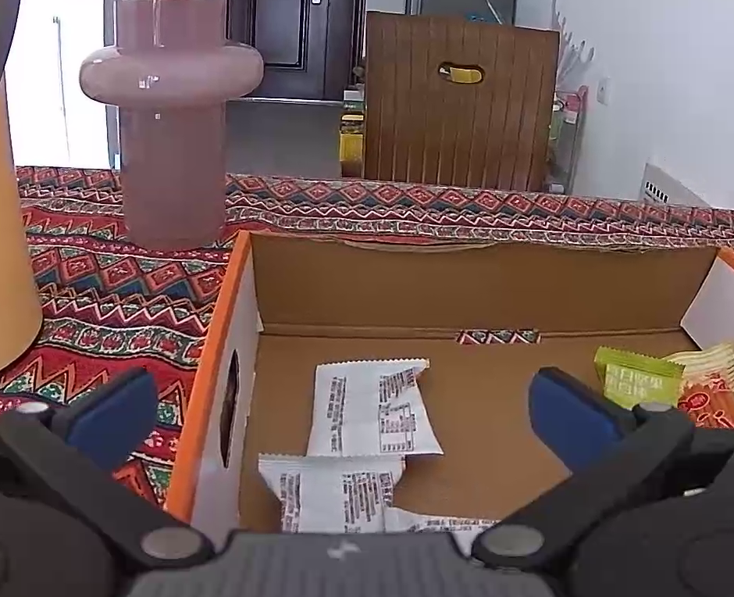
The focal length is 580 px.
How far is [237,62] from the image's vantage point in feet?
1.347

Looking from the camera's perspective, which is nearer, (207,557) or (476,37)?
(207,557)

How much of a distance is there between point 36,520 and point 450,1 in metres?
3.096

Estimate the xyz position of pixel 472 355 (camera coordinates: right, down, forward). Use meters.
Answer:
(0.065, 0.035, 0.355)

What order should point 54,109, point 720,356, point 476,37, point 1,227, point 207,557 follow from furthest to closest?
1. point 54,109
2. point 476,37
3. point 720,356
4. point 1,227
5. point 207,557

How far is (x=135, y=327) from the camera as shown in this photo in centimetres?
35.1

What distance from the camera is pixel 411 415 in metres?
0.278

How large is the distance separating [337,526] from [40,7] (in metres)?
2.851

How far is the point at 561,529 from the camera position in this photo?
0.066 m

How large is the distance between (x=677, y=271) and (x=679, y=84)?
122.6 centimetres

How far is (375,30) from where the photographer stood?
107.0 cm

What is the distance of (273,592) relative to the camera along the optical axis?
5.4cm

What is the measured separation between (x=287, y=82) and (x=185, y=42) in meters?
4.399

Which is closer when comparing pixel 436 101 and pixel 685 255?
pixel 685 255

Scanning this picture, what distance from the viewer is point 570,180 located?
2050 millimetres

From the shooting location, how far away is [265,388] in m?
0.315

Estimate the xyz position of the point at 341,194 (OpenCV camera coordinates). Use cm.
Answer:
(-2.6, -10.7, 59.2)

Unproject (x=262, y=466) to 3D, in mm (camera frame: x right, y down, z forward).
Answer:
(-44, 73, 243)

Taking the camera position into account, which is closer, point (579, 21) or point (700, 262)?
point (700, 262)

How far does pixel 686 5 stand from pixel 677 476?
5.110 ft

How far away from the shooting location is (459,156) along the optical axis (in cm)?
115.2

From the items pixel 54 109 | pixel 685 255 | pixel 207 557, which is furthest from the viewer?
pixel 54 109

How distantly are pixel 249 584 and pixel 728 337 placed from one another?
379 mm
